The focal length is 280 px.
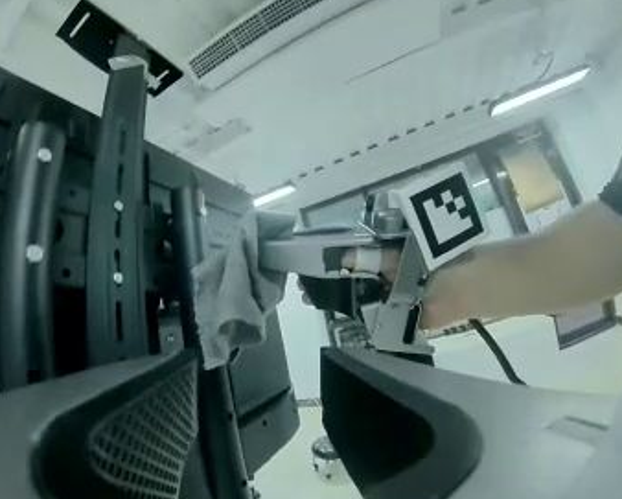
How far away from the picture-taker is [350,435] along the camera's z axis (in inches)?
3.33

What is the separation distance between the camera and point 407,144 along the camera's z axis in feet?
11.223

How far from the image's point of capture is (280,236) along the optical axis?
0.249 m

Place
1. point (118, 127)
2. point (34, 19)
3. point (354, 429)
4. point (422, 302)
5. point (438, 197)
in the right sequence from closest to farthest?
point (354, 429) < point (438, 197) < point (422, 302) < point (118, 127) < point (34, 19)

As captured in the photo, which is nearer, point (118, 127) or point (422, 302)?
point (422, 302)

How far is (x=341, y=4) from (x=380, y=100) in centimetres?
148.3

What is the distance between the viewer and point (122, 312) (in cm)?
26.1

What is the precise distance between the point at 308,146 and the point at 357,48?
1.642 metres

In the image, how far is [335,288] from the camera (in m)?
0.273

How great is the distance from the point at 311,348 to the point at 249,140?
2.782 meters

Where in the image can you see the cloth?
(230, 288)

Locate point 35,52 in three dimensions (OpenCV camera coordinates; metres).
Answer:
(-1.569, -1.132, 0.887)

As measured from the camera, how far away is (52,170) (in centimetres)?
17.7

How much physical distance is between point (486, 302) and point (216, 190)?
64.9 cm

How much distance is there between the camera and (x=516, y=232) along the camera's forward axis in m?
3.193

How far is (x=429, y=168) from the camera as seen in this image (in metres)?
3.734

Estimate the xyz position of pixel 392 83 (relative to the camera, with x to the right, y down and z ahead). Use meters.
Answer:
(0.797, -1.487, 2.285)

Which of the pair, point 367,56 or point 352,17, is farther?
point 367,56
